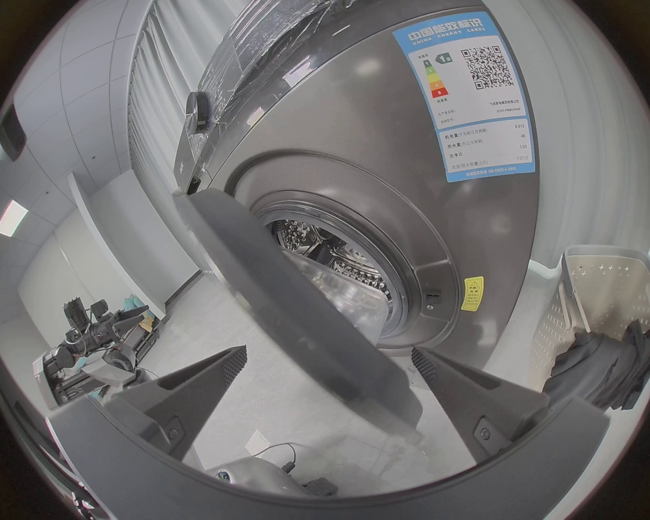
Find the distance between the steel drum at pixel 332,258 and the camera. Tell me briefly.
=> Approximately 26.5 inches.
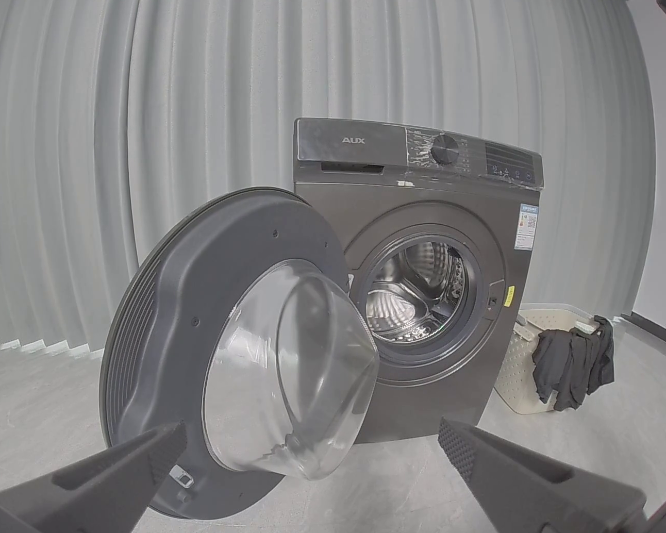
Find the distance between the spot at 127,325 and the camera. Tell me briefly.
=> Approximately 6.8 inches.
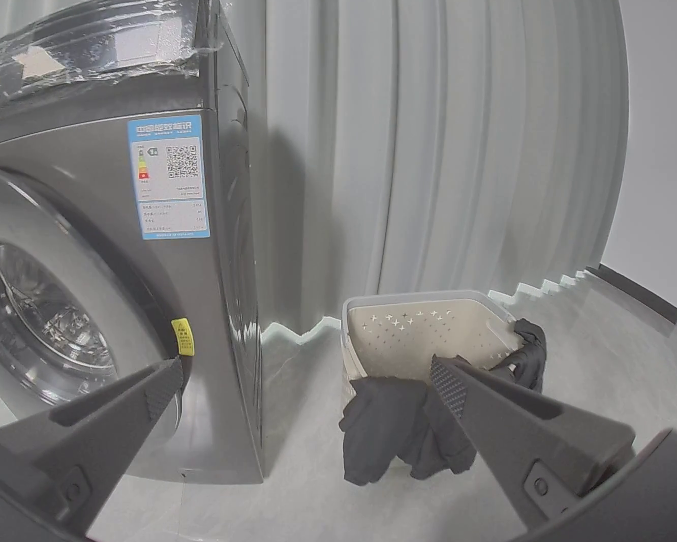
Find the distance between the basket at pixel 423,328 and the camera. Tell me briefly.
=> Approximately 27.2 inches.
